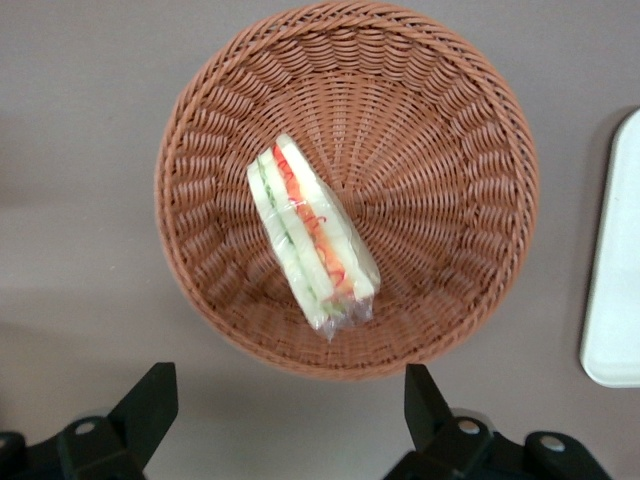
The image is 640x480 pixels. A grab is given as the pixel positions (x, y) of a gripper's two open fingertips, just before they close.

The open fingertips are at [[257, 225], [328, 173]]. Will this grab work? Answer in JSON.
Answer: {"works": true}

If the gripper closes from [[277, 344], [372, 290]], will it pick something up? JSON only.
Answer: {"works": false, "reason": "finger_hits_object"}

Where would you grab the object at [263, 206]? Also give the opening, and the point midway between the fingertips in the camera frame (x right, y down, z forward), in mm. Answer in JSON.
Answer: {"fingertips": [[285, 295], [363, 220]], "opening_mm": 75, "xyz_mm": [0, 10, 263]}

